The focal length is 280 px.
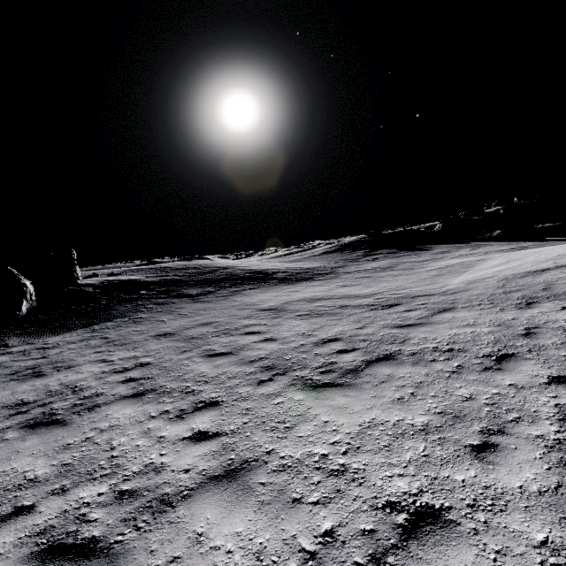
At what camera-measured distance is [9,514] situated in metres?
3.61

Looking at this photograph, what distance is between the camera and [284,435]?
4.29 metres

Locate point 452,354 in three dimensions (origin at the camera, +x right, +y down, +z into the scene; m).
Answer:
(3.57, 1.50, 5.97)

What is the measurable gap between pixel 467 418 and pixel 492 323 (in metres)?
4.35

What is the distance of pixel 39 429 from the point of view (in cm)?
574

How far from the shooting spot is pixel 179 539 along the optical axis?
9.41ft

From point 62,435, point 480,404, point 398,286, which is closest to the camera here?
point 480,404

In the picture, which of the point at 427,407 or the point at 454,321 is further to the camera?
the point at 454,321

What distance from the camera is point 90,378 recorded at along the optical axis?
819 centimetres

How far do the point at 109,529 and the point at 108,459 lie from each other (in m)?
1.51

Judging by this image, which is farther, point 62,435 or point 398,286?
point 398,286

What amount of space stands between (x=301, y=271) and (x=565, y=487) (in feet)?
71.8

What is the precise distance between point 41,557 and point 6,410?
5794 mm

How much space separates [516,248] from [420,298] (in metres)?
15.4

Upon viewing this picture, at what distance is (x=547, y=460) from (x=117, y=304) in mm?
20419

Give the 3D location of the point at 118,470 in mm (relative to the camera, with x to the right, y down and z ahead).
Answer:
(-2380, 2726, 4105)

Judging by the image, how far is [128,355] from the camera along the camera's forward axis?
9.83 m

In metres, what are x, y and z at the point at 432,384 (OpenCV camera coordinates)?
(2.65, 1.80, 5.04)

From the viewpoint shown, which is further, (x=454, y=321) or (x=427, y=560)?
(x=454, y=321)

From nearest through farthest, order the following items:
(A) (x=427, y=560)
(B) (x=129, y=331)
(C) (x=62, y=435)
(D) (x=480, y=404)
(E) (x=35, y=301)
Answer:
(A) (x=427, y=560), (D) (x=480, y=404), (C) (x=62, y=435), (B) (x=129, y=331), (E) (x=35, y=301)

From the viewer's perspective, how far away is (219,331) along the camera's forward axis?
11.2m

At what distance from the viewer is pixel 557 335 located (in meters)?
5.82

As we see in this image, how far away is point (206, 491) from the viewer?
3.45m
